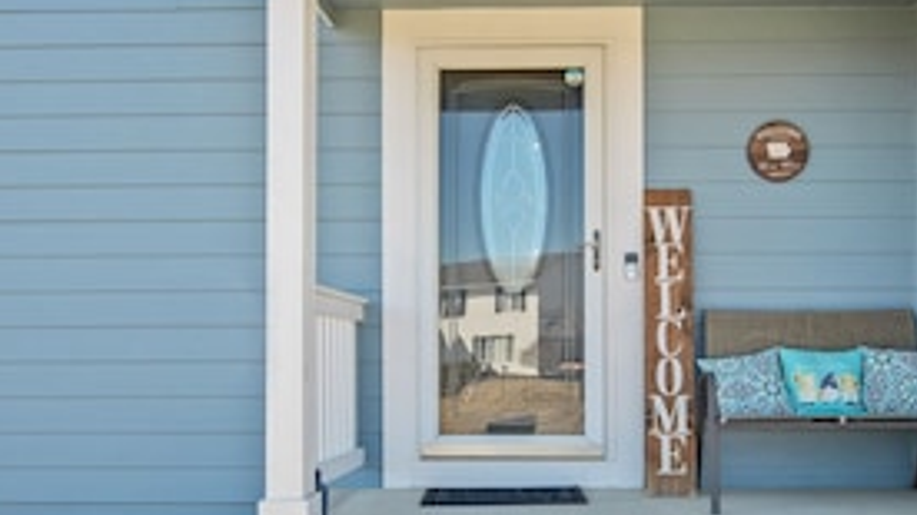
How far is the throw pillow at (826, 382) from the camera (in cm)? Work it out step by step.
Edges: (783, 381), (863, 381)
Real span ≈ 34.1 cm
Span in the image = 863 − 783 = 80 px
Focal length ≈ 1190 px
Distance = focal length × real span ÷ span in the image = 1190 × 34.1 ÷ 80 = 507.2 cm
